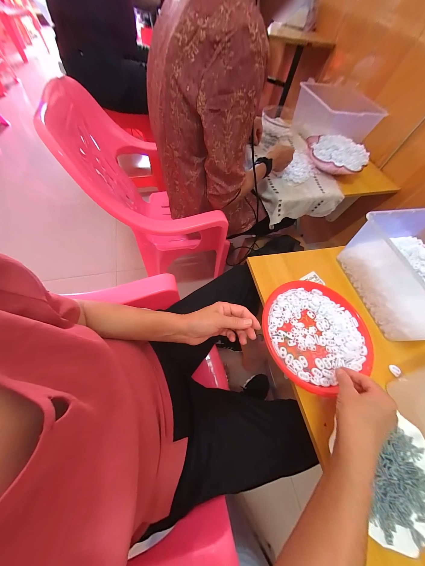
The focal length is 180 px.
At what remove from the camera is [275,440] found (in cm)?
37.9

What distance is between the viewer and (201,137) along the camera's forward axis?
1.318 feet

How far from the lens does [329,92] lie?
2.643ft

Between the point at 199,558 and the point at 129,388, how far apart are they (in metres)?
0.247

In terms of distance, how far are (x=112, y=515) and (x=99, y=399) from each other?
0.340ft

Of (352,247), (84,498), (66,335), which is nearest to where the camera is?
(84,498)

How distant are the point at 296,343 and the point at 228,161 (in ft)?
1.454

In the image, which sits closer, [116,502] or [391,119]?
[116,502]

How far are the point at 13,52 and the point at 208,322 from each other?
2.867 meters

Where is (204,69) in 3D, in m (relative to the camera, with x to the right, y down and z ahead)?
(-0.014, -0.369, 0.313)

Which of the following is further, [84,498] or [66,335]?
[66,335]

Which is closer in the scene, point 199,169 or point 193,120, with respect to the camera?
point 193,120

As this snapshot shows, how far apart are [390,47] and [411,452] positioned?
5.002 ft

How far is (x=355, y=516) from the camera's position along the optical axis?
0.186 meters

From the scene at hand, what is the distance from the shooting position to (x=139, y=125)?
2.748 feet

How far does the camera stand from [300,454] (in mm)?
363

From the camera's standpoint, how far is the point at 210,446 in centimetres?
37.5

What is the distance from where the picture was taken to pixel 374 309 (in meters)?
0.439

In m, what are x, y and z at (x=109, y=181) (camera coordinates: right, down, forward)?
(-0.331, -0.326, 0.584)

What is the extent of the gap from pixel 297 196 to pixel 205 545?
82.9cm

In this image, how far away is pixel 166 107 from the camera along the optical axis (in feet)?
1.241

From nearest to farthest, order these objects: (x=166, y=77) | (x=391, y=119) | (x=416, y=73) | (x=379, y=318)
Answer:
(x=166, y=77)
(x=379, y=318)
(x=416, y=73)
(x=391, y=119)

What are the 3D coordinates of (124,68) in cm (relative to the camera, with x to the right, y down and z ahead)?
(-32.6, -79.0, 66.6)
